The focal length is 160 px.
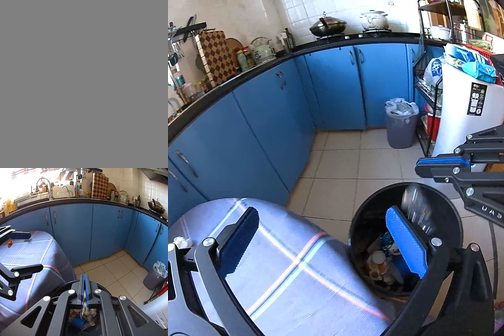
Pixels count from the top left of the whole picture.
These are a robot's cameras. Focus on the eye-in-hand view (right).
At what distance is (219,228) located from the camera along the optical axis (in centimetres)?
22.0

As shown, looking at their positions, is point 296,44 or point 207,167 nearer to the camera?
point 207,167

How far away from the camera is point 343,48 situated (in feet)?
2.857

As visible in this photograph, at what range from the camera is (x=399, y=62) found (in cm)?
88.9

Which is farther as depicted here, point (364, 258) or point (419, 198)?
point (364, 258)

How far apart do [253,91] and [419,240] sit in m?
0.792

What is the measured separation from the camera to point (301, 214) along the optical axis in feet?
2.996

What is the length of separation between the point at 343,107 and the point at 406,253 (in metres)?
1.284

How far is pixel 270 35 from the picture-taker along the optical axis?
1.003m

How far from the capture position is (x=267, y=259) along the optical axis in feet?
0.582

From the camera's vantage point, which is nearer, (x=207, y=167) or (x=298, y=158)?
(x=207, y=167)

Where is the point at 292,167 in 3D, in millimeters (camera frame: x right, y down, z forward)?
(-278, -2, 1008)

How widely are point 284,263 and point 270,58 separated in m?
1.431

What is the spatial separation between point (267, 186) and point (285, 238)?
2.054 ft

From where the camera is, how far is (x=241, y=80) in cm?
52.8

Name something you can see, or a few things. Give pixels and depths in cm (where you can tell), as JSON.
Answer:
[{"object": "wire rack", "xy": [426, 103]}, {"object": "white appliance", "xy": [470, 114]}, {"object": "purple striped cloth", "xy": [297, 279], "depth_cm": 15.6}, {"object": "plastic liner", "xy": [401, 124], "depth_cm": 98.6}, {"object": "clear plastic wrapper", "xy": [417, 207]}, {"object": "black trash bin", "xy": [449, 204], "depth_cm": 25.0}]

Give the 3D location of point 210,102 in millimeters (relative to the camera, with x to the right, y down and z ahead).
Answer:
(-443, -236, 403)

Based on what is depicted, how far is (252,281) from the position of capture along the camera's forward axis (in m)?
0.154
